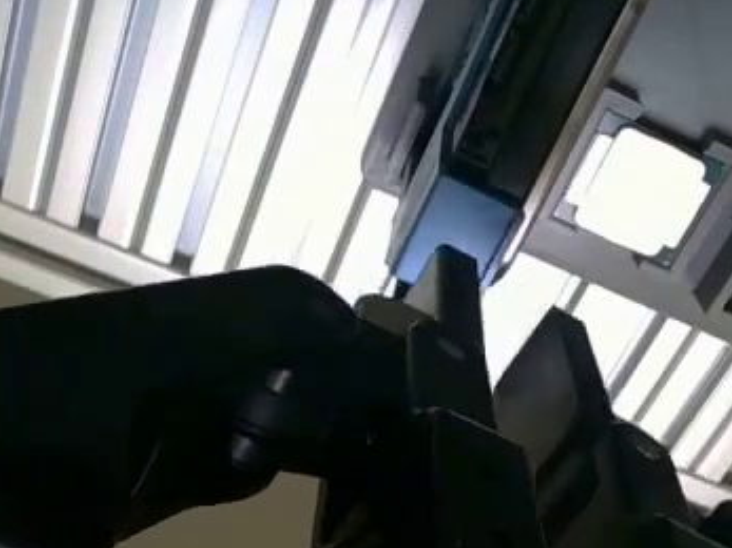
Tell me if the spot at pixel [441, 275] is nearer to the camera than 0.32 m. Yes
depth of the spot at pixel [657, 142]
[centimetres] 30.5 cm from the camera.
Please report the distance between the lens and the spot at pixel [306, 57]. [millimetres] About 329 mm from the camera.
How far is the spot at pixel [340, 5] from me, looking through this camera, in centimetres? Maybe 31.9 cm.
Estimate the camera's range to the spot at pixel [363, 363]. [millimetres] 109 mm, roughly.
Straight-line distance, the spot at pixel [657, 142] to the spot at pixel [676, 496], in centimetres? Somewhere around 22.2 cm.
